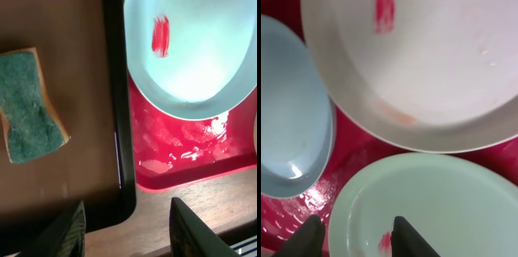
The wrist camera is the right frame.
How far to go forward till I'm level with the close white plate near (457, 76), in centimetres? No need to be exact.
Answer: 10 centimetres in the pointing direction.
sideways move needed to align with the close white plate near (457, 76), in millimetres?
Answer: Something like 69 millimetres to the right.
